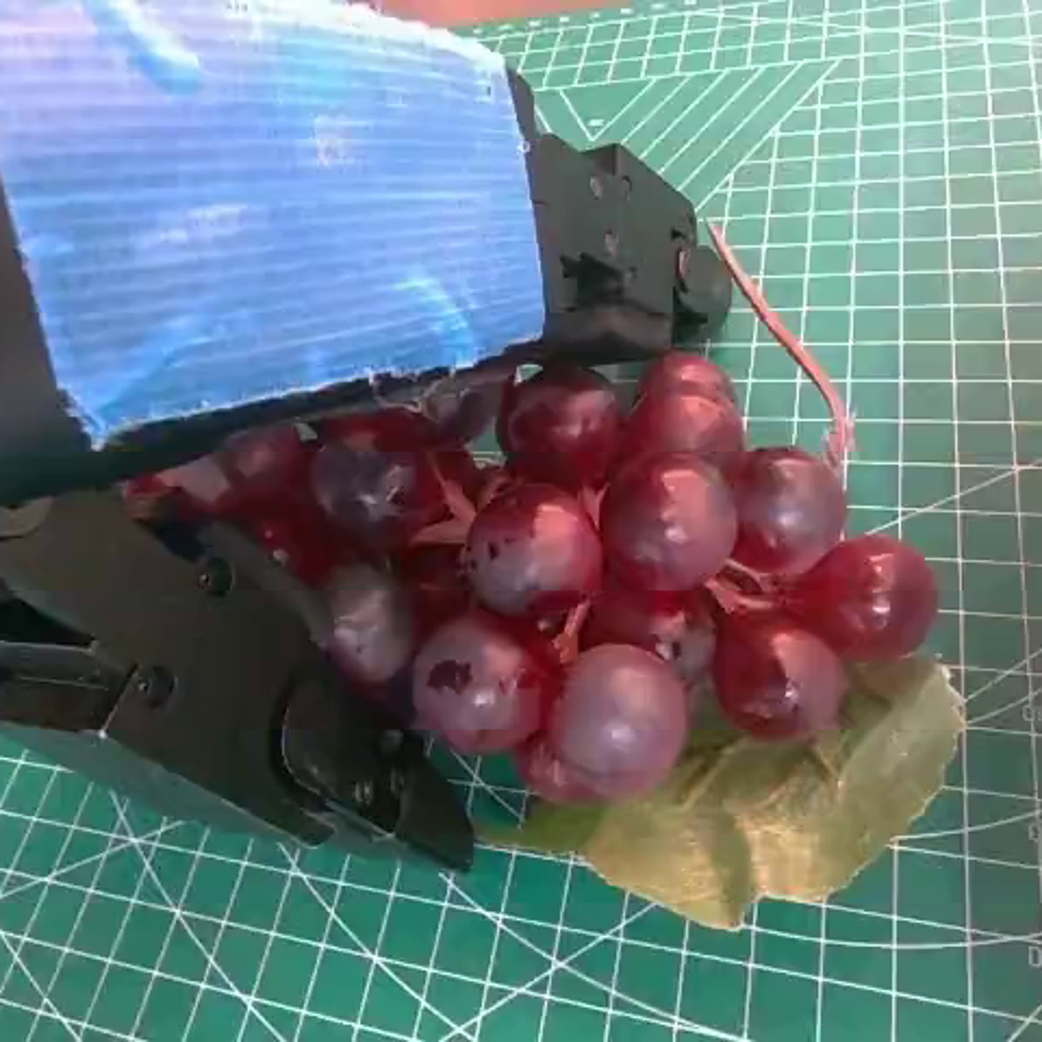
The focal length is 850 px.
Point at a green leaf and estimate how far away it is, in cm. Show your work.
Pixel: (750, 819)
Endpoints: (707, 732), (778, 896)
Span in the image = √((778 - 707)² + (896 - 732)²) = 179 px
Physical span ≈ 2.4 cm
Depth = focal length · physical span / span in the image = 850 · 2.4 / 179 = 11.4 cm
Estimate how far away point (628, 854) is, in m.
0.121
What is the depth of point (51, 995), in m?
0.147
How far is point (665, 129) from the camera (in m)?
0.230
